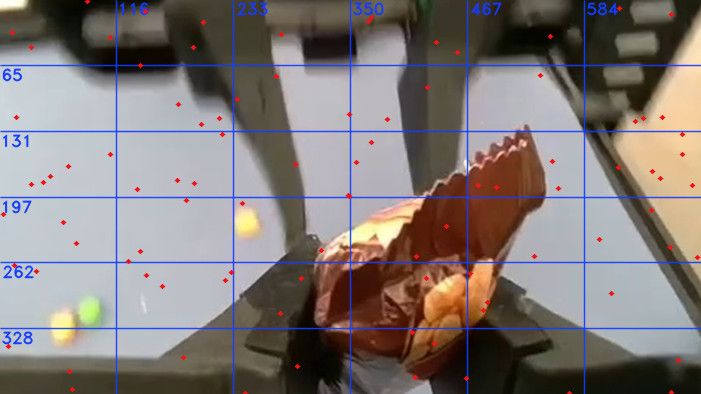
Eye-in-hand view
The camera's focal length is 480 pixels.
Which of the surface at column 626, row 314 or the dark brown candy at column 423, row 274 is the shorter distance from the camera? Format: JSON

{"value": "dark brown candy at column 423, row 274"}

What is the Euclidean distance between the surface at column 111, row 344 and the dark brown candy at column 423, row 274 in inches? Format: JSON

{"value_in": 11.1}

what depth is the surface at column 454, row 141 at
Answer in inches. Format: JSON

{"value_in": 5.7}

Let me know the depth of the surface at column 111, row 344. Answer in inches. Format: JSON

{"value_in": 11.4}

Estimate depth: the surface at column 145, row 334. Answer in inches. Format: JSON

{"value_in": 11.6}

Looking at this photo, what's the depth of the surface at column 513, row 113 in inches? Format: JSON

{"value_in": 16.4}

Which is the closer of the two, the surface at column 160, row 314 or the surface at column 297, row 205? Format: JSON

{"value": "surface at column 297, row 205"}

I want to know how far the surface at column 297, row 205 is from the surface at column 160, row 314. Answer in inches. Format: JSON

{"value_in": 8.3}

